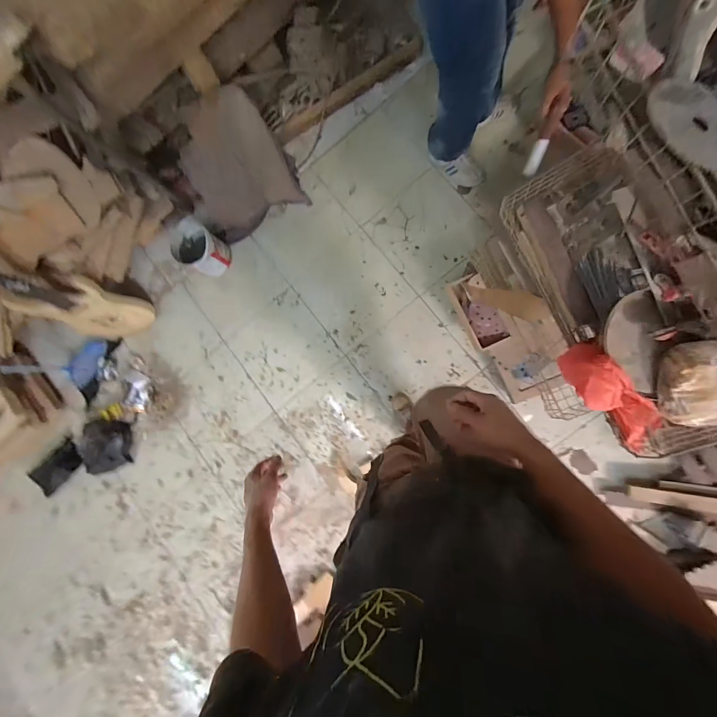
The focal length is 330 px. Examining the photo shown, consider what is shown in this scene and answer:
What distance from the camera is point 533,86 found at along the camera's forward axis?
1227 mm

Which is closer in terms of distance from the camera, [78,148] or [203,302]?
[78,148]

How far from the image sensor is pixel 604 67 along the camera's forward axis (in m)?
0.310

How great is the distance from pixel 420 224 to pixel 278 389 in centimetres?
91.7

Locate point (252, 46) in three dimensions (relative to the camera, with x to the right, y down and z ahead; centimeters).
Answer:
(-42.1, -123.5, 129.5)

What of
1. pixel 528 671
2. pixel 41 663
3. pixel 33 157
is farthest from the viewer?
pixel 41 663

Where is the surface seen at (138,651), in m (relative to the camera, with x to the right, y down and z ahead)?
(-0.965, 1.284, 1.432)

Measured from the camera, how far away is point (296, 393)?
1.401 m

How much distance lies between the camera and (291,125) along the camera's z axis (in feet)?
4.598

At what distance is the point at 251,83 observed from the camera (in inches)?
54.03

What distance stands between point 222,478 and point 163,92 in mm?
1541

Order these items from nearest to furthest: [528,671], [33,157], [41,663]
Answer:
[528,671]
[33,157]
[41,663]

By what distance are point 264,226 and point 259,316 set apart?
15.93 inches

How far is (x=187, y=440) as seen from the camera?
1.436 meters

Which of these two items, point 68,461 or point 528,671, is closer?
point 528,671

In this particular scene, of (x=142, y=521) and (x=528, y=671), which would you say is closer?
(x=528, y=671)

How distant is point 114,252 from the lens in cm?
131.8

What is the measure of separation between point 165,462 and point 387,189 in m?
1.522

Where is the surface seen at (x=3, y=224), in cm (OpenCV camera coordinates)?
(-127.1, -48.0, 117.3)

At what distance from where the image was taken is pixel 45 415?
142.3cm

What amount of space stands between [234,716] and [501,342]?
1.149m

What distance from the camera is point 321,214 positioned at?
1.426 metres

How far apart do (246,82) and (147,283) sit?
3.185 ft
